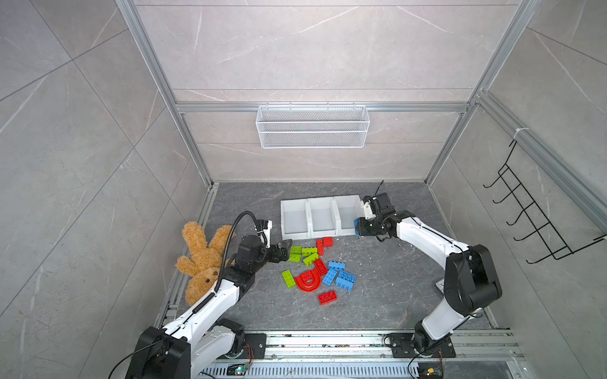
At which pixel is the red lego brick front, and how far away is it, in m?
(329, 296), 0.835 m
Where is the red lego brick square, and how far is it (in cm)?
(327, 241), 96.8 cm
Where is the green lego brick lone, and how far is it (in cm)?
(288, 279), 87.6 cm
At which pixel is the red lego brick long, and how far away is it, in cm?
(320, 245), 96.5 cm
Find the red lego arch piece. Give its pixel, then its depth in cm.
(309, 282), 88.7 cm
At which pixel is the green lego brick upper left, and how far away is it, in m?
(298, 249), 0.975 m
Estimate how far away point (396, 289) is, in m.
0.875
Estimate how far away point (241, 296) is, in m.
0.610
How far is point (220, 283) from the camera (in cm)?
56.5
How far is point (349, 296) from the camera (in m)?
0.856
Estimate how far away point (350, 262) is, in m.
0.943
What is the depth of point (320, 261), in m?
0.924
